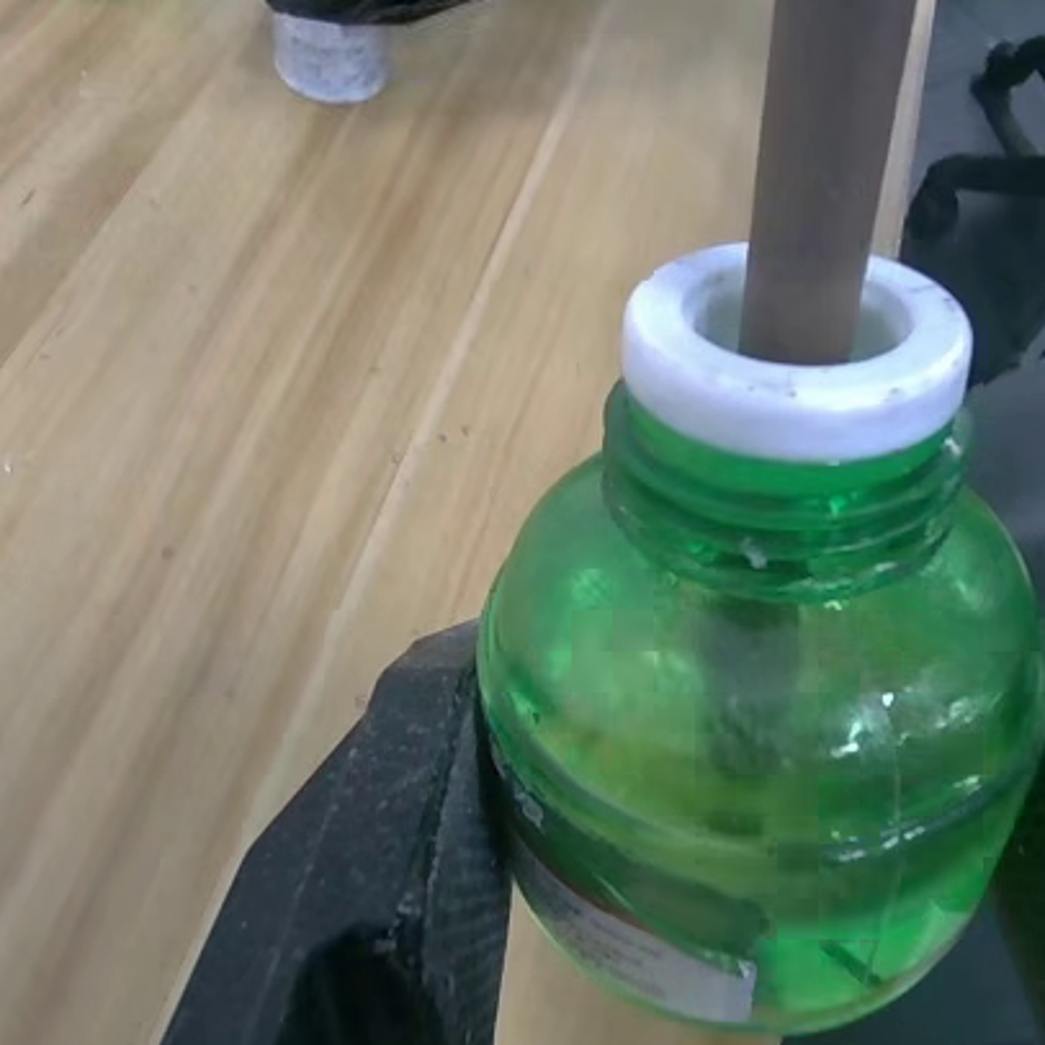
the bottle seen at (765, 673) camera depth (cm)	6.4
the bottle seen at (765, 673) width, estimated (cm)	4.0
